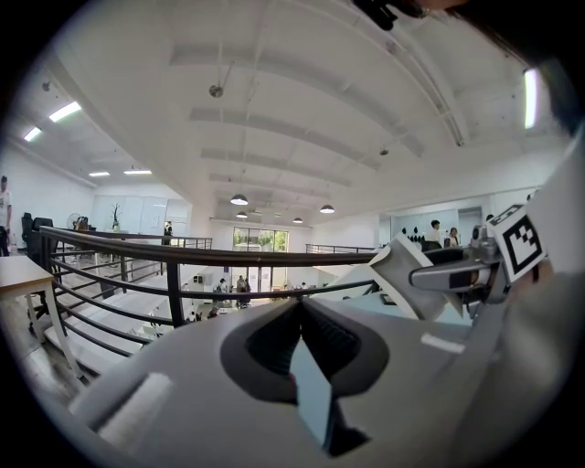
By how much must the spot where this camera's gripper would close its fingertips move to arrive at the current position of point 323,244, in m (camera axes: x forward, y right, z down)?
(6.170, 1.356, 0.532)

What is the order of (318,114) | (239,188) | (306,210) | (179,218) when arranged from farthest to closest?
1. (306,210)
2. (239,188)
3. (179,218)
4. (318,114)

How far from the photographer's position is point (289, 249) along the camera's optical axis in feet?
21.562

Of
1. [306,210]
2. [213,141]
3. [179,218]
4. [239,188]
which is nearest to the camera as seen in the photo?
[213,141]

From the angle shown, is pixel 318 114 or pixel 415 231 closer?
pixel 318 114

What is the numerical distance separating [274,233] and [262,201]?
161.8cm

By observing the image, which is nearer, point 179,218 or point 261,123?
point 261,123

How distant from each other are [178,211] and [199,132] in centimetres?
275.8

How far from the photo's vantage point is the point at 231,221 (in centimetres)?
593.0

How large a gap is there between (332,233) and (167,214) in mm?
6604

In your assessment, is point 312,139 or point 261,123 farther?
point 312,139

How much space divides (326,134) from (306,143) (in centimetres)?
61.6

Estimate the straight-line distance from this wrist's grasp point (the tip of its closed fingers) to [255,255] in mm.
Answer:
603

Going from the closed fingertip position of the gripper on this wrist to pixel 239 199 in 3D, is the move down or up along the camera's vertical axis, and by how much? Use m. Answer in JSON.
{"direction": "up", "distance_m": 0.967}

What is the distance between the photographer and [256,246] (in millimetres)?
6218

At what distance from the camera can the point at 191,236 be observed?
13.862 feet

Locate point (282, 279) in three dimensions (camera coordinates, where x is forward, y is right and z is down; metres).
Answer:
(6.340, -0.519, 2.264)

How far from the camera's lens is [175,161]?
8.187 ft

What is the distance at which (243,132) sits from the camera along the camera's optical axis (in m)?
2.869

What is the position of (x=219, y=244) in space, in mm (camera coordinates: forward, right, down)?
(5886, -3416, 583)

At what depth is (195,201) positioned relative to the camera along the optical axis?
4.170 metres

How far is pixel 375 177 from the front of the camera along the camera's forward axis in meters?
4.560

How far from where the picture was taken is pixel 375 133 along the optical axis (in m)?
2.646

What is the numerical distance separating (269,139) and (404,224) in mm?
5803

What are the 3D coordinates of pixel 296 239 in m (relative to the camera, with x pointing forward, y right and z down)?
(6.648, 0.138, 0.390)

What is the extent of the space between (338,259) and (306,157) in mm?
4012

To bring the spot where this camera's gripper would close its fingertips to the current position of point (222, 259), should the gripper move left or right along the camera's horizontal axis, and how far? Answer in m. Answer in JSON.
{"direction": "left", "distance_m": 0.349}
